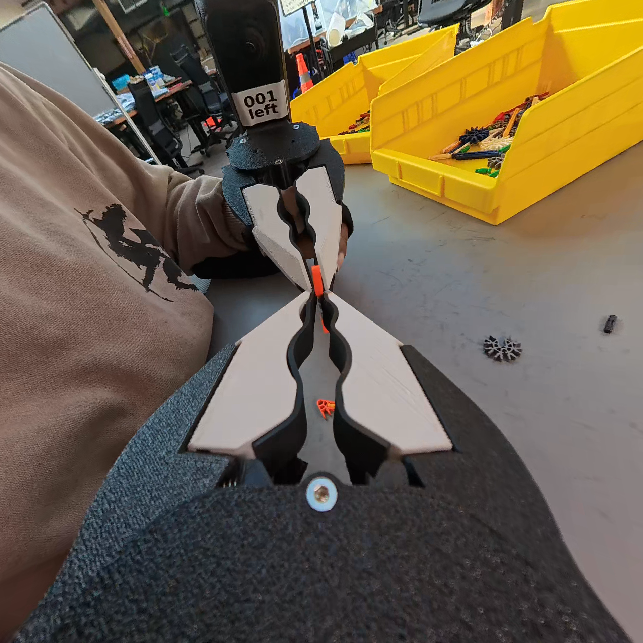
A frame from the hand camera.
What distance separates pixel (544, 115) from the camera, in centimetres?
Somewhere near 20.1 cm.
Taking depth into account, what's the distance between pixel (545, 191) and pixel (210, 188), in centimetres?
They're about 36.7 cm apart.
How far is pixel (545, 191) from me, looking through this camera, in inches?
Pixel (545, 191) sits about 10.6 in away.
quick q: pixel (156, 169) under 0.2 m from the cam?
no
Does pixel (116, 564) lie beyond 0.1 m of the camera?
no
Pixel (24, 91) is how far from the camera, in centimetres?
Depth: 23.6 cm.
